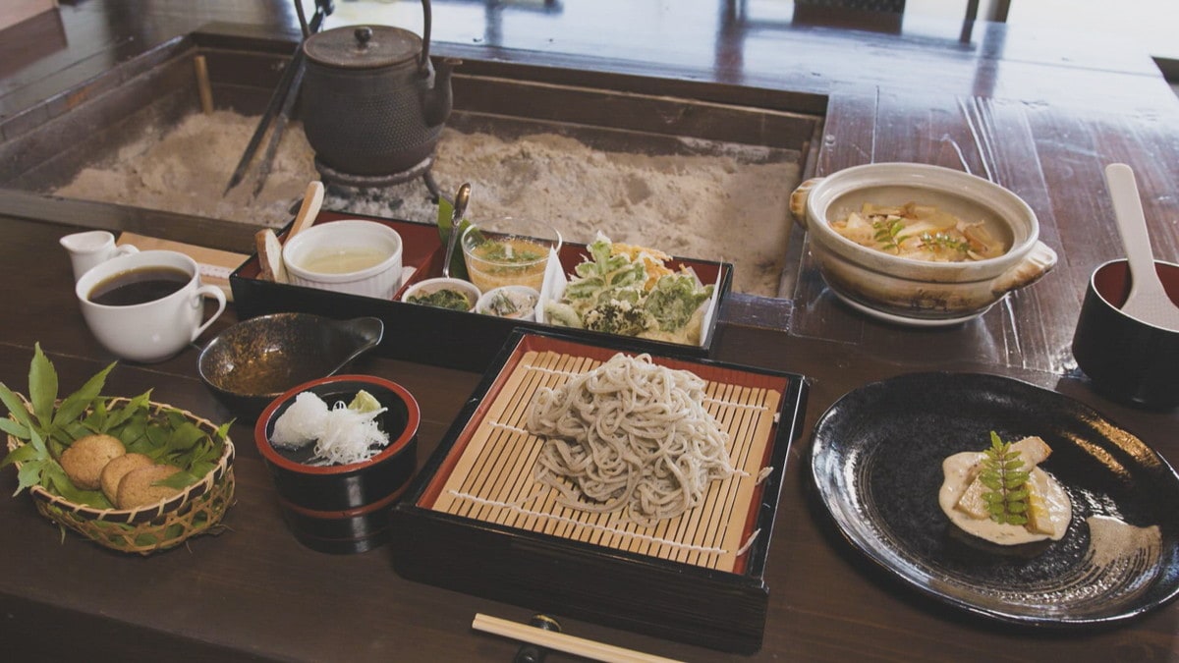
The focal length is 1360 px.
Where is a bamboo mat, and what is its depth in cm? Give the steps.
Position in the image: (538, 511)
Endpoints: (456, 462), (756, 487)
Size in pixels = √((756 - 456)² + (487 - 462)²) = 301 px
True size ≈ 18.0 cm
Distance = focal length × true size / size in pixels = 1360 × 18.0 / 301 = 81.3 cm
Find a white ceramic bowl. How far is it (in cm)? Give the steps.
Position in the image: (918, 276)
Endpoints: (795, 217), (1054, 264)
Size in pixels = √((1054 - 795)² + (264 - 217)²) = 263 px
True size ≈ 19.4 cm
Distance = focal length × true size / size in pixels = 1360 × 19.4 / 263 = 100.3 cm
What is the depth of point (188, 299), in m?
0.95
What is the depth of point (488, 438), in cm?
84.8
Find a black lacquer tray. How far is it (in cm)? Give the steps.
Position in the image: (444, 324)
Endpoints: (236, 297), (713, 317)
Size in pixels = √((713 - 236)² + (317 - 297)²) = 477 px
True size ≈ 33.9 cm
Distance = focal length × true size / size in pixels = 1360 × 33.9 / 477 = 96.7 cm
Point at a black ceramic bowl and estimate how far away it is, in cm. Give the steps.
Position in the image: (281, 356)
Endpoints: (202, 379), (382, 324)
Size in pixels = √((382 - 202)² + (379 - 324)²) = 188 px
True size ≈ 12.8 cm
Distance = focal length × true size / size in pixels = 1360 × 12.8 / 188 = 92.6 cm
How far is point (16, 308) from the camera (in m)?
1.04
